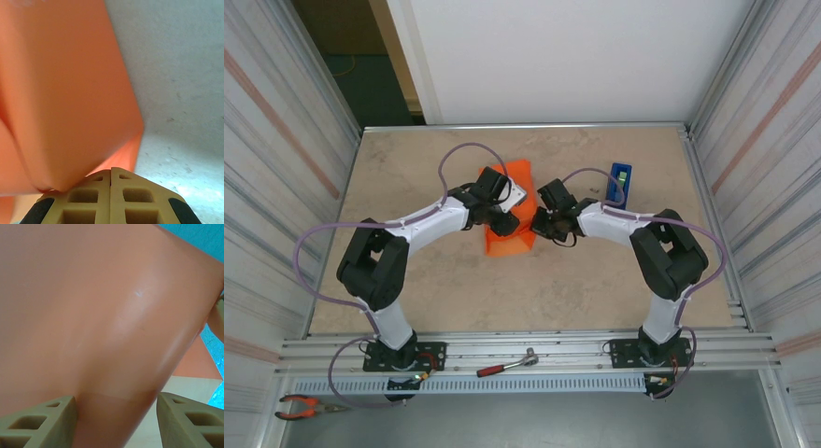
Find the gripper displacement, left-right and up-down in the camera view, that aligns it with the paper @ x=82, y=308. No need to be exact.
16 millimetres left and 45 millimetres up.
Check the distance from my fingertips to the pale strip @ x=192, y=388. No need to be exact.
93 millimetres from the fingertips.
How far must you still advance to be level with the paper @ x=82, y=308? No need to be exact.
Something like 16 millimetres.
